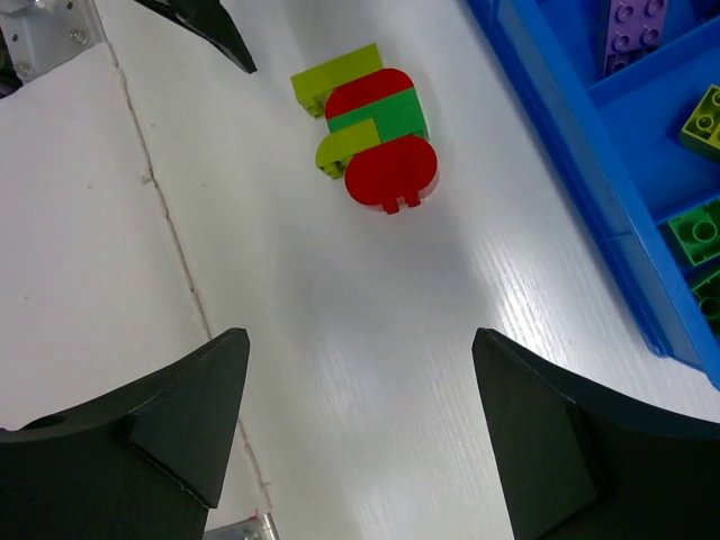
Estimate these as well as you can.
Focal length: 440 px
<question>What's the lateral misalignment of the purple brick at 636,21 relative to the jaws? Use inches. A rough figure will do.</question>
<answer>The side-to-side move that centers the gripper on the purple brick at 636,21 is 6 inches to the right.</answer>
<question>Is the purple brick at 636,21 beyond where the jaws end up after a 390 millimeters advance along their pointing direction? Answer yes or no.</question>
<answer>no</answer>
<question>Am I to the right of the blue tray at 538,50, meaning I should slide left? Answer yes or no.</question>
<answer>no</answer>
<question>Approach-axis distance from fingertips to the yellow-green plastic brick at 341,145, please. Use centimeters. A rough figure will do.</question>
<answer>Only counting the approach direction, the yellow-green plastic brick at 341,145 is forward of the fingertip plane by 18 centimeters.</answer>
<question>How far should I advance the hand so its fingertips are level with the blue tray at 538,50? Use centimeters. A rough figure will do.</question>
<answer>Counting only the direction the gripper points, the blue tray at 538,50 is ahead of the jaw tips by 15 centimeters.</answer>
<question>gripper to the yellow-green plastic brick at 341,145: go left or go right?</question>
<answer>To reach the yellow-green plastic brick at 341,145, the hand has to go left.</answer>
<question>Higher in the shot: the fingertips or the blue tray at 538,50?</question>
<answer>The blue tray at 538,50 is higher in the shot.</answer>
